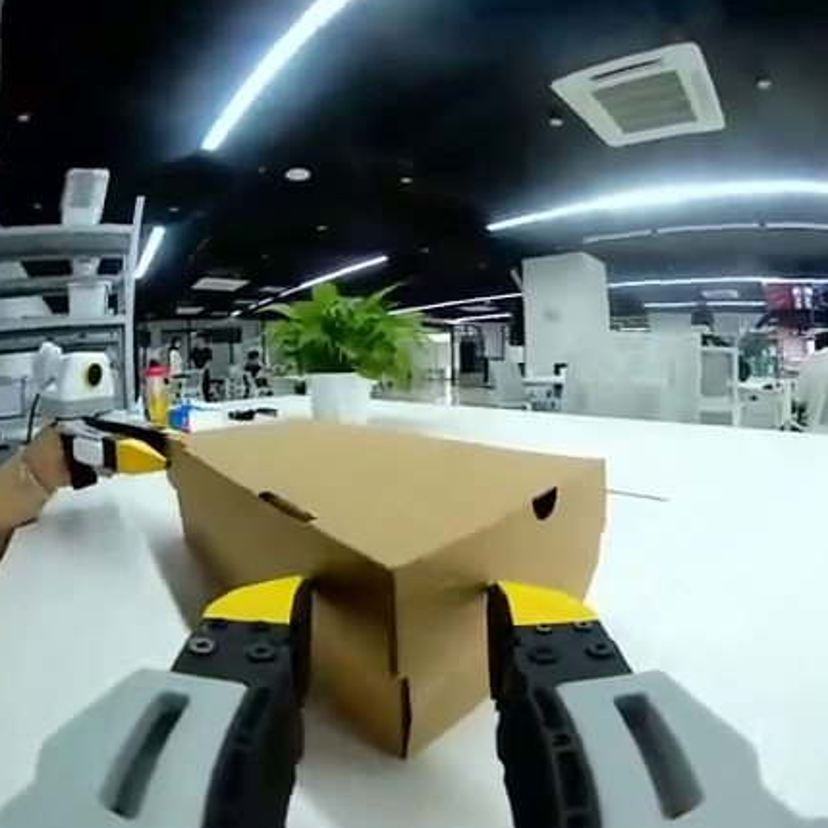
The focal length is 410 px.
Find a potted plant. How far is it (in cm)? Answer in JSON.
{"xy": [340, 340], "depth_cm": 85.9}
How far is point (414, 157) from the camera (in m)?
2.833
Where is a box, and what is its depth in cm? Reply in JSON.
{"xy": [400, 520], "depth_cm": 11.8}
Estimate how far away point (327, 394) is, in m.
0.867
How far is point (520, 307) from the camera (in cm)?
496.9
